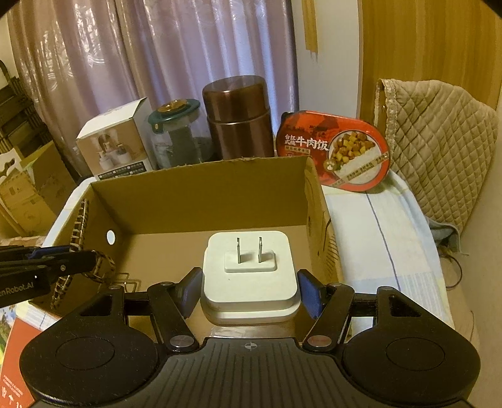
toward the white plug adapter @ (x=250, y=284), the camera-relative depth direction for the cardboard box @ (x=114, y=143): closer
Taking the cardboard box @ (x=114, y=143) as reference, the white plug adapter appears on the right side in the photo.
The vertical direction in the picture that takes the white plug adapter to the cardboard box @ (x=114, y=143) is up.
